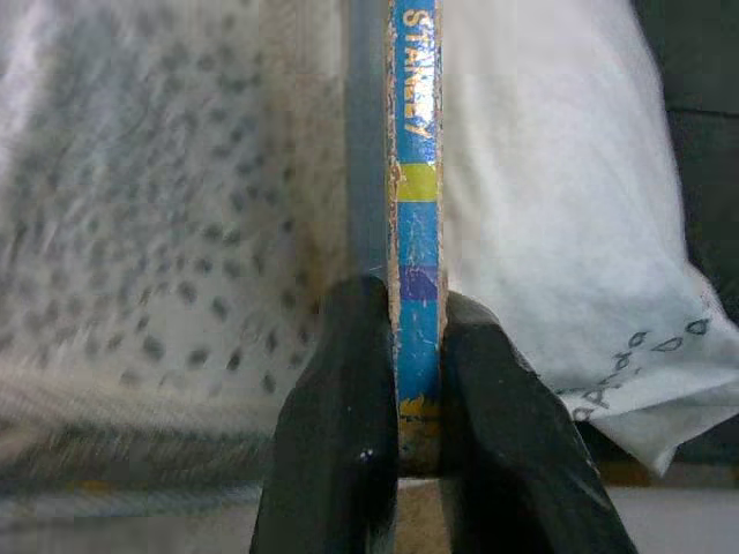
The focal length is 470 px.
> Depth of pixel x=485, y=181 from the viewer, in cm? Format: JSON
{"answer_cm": 28}
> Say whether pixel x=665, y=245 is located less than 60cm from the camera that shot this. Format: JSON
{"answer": true}
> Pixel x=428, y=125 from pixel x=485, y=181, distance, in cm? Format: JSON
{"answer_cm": 22}
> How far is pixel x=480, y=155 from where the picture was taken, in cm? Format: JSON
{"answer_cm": 29}
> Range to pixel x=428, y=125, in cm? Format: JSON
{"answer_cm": 7}
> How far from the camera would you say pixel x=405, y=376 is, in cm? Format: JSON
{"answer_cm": 7}
